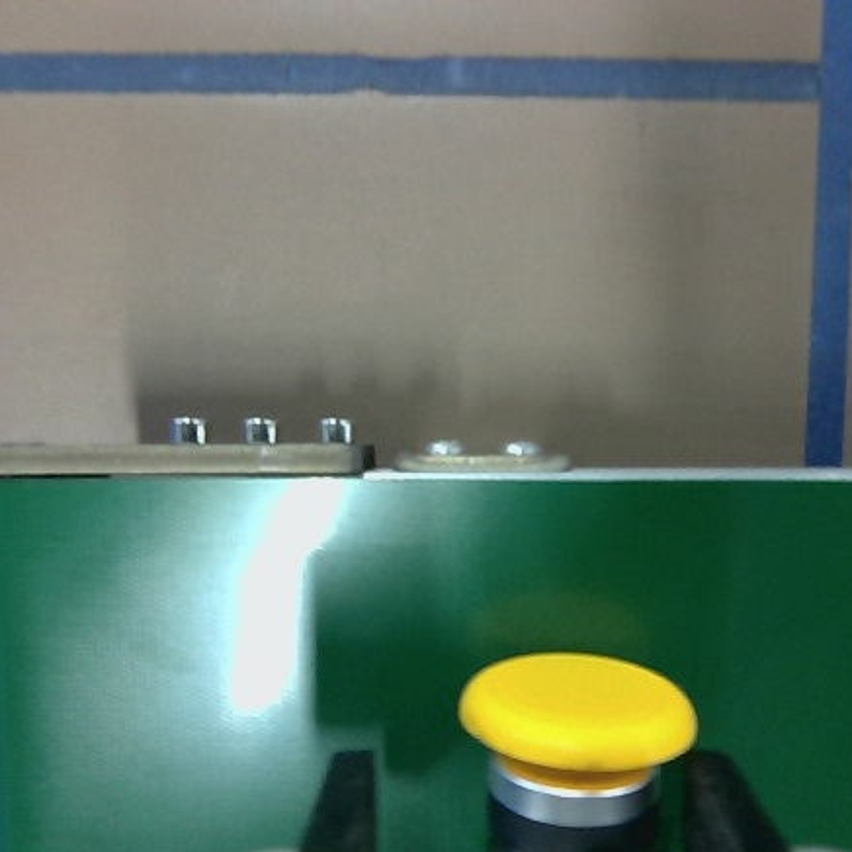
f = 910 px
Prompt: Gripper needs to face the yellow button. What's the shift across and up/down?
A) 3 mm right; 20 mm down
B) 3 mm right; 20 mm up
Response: B

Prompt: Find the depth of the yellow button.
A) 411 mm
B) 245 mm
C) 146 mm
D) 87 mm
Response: C

